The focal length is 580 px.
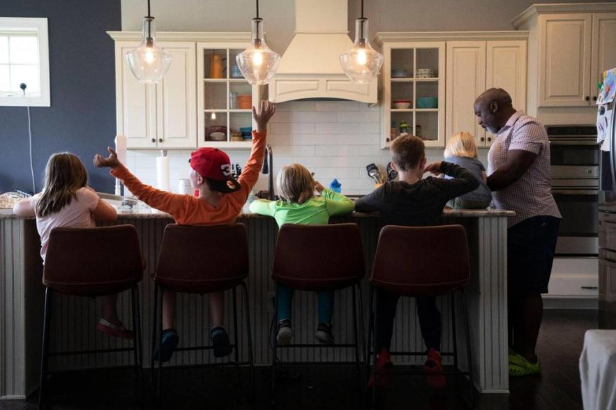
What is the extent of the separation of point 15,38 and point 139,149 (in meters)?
1.54

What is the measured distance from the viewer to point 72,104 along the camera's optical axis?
5164 mm

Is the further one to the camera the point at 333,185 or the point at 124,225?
the point at 333,185

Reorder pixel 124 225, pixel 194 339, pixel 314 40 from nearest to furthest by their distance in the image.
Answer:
pixel 124 225, pixel 194 339, pixel 314 40

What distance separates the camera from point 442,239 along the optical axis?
242cm

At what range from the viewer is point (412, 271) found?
242 cm

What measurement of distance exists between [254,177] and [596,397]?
1813mm

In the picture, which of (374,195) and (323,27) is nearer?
(374,195)

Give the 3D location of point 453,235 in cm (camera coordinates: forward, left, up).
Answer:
(244, -61, -13)

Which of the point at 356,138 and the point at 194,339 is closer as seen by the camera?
the point at 194,339

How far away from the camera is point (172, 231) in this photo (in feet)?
8.09

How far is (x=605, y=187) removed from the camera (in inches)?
137

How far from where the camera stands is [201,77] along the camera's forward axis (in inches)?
192

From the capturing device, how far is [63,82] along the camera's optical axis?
203 inches

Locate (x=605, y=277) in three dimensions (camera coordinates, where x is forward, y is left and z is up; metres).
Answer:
(3.50, -1.78, -0.43)

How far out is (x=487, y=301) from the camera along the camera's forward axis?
8.99 feet

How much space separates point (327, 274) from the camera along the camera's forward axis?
8.16 ft

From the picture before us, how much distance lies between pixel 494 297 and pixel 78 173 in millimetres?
2000

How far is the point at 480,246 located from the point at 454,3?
327 cm

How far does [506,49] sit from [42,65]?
4042mm

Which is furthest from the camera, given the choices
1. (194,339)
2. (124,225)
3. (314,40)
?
(314,40)

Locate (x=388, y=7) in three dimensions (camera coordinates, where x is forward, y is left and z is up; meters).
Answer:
(5.26, -0.73, 1.79)

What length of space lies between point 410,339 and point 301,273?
92cm
